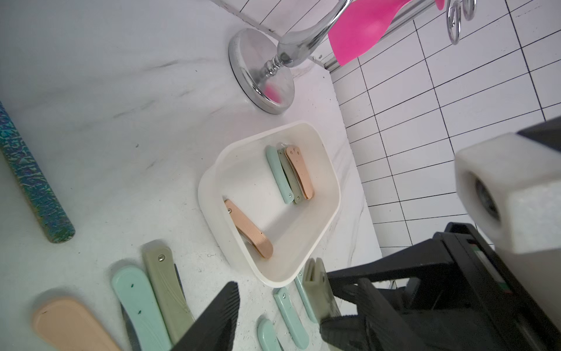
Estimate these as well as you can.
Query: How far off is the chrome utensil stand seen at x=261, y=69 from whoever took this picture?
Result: Roughly 350 millimetres
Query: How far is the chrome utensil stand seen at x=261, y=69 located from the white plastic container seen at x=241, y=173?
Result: Roughly 187 millimetres
